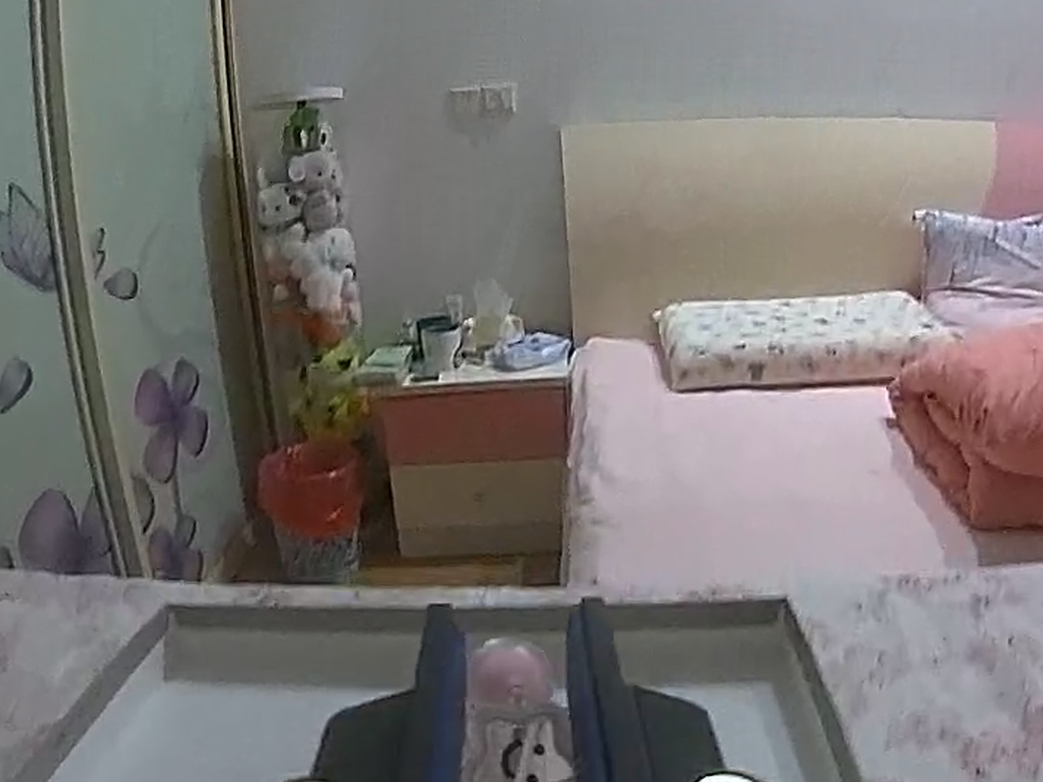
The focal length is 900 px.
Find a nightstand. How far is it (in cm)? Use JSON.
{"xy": [475, 450], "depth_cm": 212.6}
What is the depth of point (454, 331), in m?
2.216
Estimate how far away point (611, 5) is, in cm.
214.3
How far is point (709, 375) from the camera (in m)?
1.871
